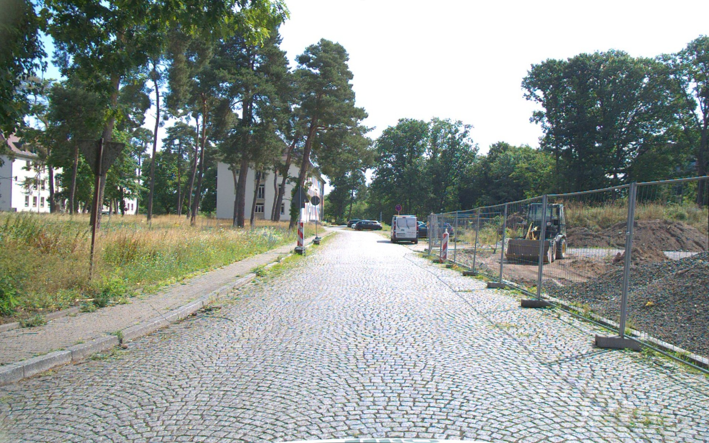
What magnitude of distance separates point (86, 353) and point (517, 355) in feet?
16.1

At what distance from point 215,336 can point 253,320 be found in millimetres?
1243

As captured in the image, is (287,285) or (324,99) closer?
(287,285)

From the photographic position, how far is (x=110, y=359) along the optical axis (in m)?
6.68

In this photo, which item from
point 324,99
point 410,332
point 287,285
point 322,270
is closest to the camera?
point 410,332

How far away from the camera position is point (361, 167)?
187 feet

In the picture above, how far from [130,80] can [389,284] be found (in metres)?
7.54

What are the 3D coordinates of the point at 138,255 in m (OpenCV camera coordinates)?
(-4.95, 0.80, 13.31)

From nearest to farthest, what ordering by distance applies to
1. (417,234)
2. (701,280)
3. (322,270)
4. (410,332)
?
1. (410,332)
2. (701,280)
3. (322,270)
4. (417,234)

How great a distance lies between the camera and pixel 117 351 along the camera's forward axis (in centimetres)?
694

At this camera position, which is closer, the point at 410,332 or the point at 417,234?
the point at 410,332

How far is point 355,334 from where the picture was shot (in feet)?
25.8

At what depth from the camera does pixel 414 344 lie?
7375mm

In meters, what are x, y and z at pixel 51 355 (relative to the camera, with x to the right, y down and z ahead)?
(-3.28, 1.39, 6.33)

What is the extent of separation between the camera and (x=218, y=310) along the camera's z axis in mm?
10235

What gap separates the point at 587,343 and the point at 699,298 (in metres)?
3.60

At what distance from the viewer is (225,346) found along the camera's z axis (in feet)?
23.5

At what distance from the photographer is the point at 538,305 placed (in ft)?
35.8

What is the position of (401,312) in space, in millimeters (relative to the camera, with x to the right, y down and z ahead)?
(686, 1488, 9786)

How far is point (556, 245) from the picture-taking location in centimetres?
2688

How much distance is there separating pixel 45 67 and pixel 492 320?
7255mm

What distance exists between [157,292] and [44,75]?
4.84 m

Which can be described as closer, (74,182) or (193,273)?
(193,273)
